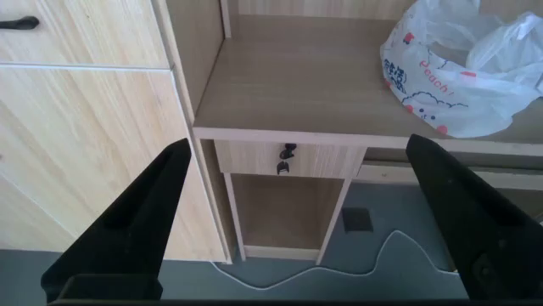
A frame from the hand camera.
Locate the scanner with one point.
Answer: no scanner visible
camera to the surface at (204, 129) longer than camera to the surface at (138, 59)? Write 1 for yes and 0 for no.
Answer: 1
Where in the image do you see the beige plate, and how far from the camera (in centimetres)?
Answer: not visible
The surface at (44, 200) — depth (centimetres)? Number only.
Answer: 76.2
